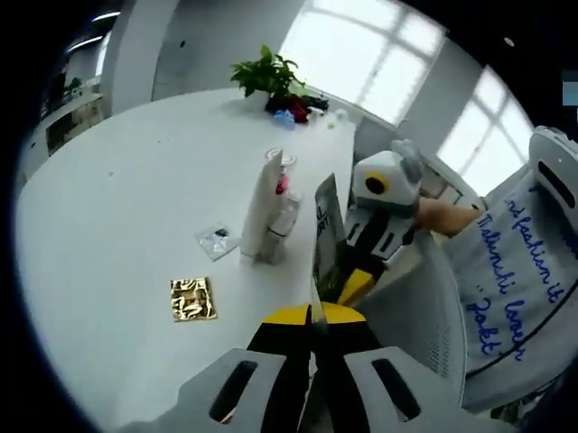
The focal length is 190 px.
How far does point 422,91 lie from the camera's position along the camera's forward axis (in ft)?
4.916

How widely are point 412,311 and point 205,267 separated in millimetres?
314

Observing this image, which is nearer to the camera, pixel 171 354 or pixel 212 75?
pixel 171 354

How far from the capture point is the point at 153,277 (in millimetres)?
206

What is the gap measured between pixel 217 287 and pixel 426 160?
256.3 cm

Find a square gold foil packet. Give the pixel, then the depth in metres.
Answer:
[192, 298], 0.217 metres

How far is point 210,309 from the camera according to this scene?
0.218 meters

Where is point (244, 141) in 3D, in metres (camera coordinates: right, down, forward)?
(-0.215, -0.276, 0.584)

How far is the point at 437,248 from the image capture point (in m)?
0.254

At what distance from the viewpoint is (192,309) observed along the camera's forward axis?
206 mm

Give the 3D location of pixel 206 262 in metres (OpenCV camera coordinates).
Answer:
(-0.158, 0.062, 0.264)

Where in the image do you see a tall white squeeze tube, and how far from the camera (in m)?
[258, 205], 0.193 m

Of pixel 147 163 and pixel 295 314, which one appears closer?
pixel 295 314

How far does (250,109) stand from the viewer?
884 mm

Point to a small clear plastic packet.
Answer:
(216,241)

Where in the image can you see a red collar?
(282, 185)

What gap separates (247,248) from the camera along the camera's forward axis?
0.252 m

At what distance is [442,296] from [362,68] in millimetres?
2315

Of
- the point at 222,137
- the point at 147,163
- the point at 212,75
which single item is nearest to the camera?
the point at 147,163

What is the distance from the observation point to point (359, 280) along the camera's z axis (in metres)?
0.182

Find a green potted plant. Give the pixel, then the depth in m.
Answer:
(266, 69), 0.728 m

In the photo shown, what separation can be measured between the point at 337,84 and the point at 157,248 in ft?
7.485

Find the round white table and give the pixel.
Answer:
[136, 207]
